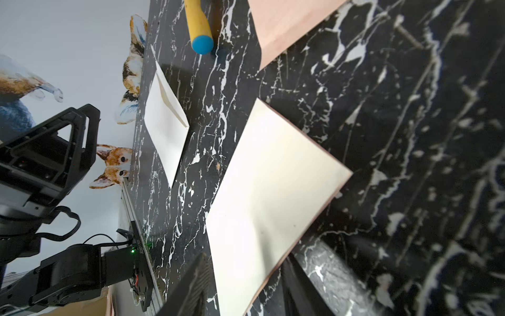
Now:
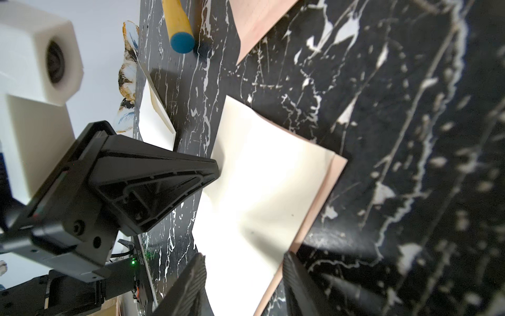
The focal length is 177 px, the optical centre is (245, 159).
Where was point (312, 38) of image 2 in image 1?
[327, 55]
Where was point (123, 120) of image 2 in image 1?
[125, 112]
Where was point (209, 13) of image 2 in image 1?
[230, 20]
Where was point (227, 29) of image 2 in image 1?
[248, 37]
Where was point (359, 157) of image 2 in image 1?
[361, 150]
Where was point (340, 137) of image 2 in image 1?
[347, 134]
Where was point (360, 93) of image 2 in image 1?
[364, 101]
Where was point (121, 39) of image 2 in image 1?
[128, 32]
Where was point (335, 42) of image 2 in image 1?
[346, 60]
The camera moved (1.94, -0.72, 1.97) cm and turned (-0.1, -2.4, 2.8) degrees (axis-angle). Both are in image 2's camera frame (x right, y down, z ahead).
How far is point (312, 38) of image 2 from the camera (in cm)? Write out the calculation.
Same point in image 1: (327, 55)
Lens distortion: small, but non-square pixels can throw off triangulation
Estimated depth ≈ 8.8 cm
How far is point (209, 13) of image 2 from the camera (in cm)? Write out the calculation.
Same point in image 1: (230, 20)
Lens distortion: small, but non-square pixels can throw off triangulation
Estimated depth ≈ 16.7 cm
